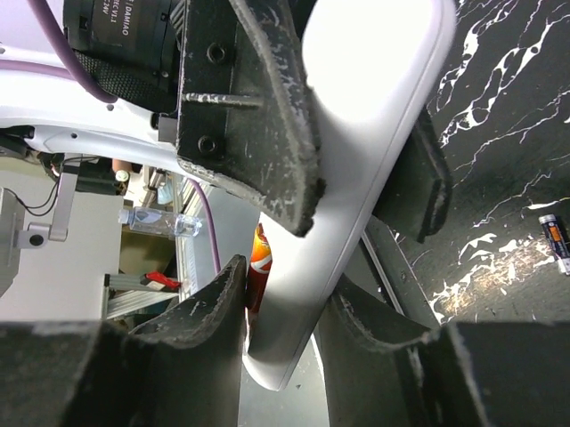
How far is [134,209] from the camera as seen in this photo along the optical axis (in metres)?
0.813

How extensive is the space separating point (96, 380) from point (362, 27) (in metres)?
0.070

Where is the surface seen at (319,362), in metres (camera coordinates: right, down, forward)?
(0.004, 0.021, 0.051)

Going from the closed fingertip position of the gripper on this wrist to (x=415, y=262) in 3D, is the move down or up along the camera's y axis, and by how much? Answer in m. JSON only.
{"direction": "down", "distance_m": 0.026}

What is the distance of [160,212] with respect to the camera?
0.855 m

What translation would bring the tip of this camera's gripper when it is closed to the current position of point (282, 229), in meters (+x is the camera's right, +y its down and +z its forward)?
(0.000, -0.016, -0.052)

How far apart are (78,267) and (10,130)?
2190mm

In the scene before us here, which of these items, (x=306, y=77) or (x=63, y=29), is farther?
(x=63, y=29)

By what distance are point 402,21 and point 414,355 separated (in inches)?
2.20

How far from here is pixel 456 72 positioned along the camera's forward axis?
0.345 metres

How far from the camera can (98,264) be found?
2291 millimetres

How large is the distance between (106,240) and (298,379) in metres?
2.354

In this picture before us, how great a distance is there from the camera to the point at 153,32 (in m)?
0.177

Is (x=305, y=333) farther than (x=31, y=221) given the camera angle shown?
No

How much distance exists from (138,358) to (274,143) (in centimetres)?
5.1

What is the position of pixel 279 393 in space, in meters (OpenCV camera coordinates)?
(-0.013, 0.245, 0.481)

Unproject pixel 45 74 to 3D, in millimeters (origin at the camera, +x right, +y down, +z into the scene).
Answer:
(-187, -110, 265)

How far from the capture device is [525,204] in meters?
0.272

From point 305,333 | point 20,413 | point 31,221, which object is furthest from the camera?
point 31,221

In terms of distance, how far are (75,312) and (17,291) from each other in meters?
0.316

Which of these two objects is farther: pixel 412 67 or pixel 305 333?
pixel 305 333

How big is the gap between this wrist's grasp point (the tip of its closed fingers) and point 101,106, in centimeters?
21.0

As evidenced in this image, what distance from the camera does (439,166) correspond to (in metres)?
0.069

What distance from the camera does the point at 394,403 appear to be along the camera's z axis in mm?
30

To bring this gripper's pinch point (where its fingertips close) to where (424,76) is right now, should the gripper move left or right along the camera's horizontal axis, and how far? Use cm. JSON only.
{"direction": "right", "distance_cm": 2.6}

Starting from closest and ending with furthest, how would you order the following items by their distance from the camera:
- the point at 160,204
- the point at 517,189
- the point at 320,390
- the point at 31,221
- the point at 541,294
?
1. the point at 320,390
2. the point at 541,294
3. the point at 517,189
4. the point at 31,221
5. the point at 160,204

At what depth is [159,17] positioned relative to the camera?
0.580 ft
